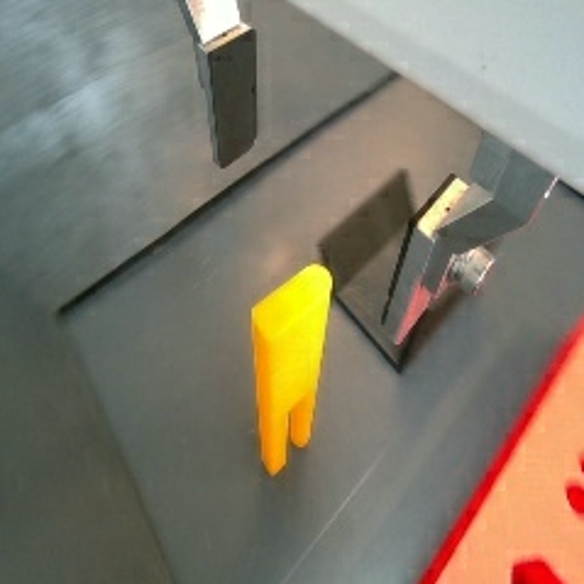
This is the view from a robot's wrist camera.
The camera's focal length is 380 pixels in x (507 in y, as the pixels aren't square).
Which is closer: point (67, 445), point (389, 406)?
A) point (389, 406)
B) point (67, 445)
B
Range to point (216, 248)?
A) 0.623 meters
B) 0.145 meters
C) 0.235 meters
D) 0.383 meters
D
Tell me how far into the scene point (79, 172) sits, measured from the camera.
A) 0.339 meters
B) 0.640 meters
C) 0.180 meters
A
Please verify whether the lens is less than 0.1 meters from point (274, 465).
A) Yes
B) No
B
distance camera point (296, 565)
A) 0.259 meters
B) 0.425 meters
A
How far do you reckon point (216, 248) is from point (67, 445)?
A) 0.187 meters
B) 0.729 meters
C) 0.369 meters
D) 0.095 meters
A
Tell me the distance between the camera and point (169, 421).
A) 0.489 meters
B) 0.185 meters
C) 0.794 meters
D) 0.301 meters
D
